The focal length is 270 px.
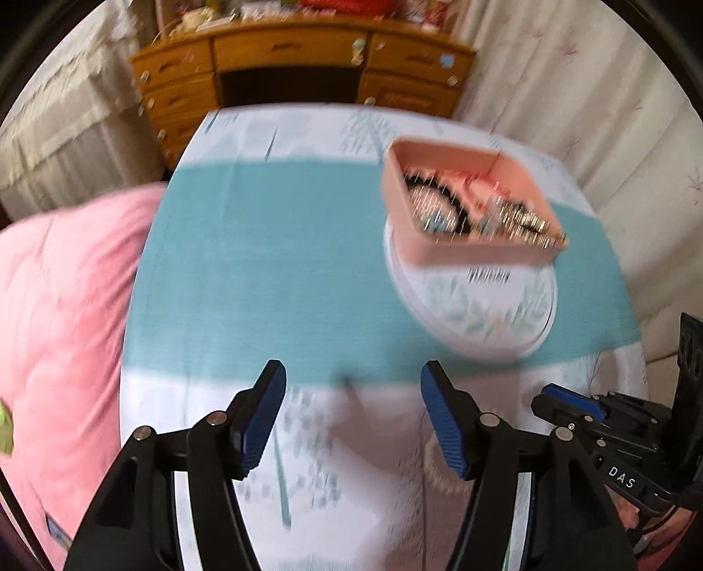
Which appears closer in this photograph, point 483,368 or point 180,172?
point 483,368

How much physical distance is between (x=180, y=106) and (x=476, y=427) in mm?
1163

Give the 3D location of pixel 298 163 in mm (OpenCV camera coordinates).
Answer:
(-56, -144, 260)

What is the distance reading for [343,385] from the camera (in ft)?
0.599

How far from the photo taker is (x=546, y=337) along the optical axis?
216 mm

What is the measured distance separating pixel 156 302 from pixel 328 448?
180mm

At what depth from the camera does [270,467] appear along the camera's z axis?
154 millimetres

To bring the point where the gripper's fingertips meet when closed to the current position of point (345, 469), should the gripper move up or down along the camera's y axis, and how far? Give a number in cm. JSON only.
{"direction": "down", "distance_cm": 8.3}

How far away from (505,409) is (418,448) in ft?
0.273

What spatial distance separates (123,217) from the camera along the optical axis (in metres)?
0.348

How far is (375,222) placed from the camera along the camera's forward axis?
24.0 centimetres

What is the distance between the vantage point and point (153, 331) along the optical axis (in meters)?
0.177

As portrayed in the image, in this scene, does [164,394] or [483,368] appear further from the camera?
[483,368]

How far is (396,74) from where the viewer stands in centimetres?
64.5

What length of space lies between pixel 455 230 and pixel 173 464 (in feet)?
0.867

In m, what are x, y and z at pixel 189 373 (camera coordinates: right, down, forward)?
(-0.120, 0.056, 0.171)

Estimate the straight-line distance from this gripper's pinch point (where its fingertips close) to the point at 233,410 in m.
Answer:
0.064

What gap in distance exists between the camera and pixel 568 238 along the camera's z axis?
11.02 inches

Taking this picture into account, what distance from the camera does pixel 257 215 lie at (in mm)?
228

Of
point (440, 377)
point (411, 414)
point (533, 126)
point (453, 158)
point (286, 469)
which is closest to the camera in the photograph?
point (440, 377)

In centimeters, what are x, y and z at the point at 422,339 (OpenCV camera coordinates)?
(5.5, 3.2, 20.2)

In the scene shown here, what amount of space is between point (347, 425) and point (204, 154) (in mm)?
323

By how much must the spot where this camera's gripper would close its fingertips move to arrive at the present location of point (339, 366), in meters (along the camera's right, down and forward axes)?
(-0.007, 0.014, 0.057)

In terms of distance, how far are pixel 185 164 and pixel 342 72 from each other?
726 mm

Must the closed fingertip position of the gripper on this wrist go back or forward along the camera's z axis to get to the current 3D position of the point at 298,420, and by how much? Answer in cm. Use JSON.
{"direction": "forward", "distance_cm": 3.9}

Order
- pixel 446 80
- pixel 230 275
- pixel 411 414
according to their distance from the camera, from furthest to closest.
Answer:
pixel 446 80 → pixel 230 275 → pixel 411 414

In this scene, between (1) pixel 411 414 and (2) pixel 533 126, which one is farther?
(2) pixel 533 126
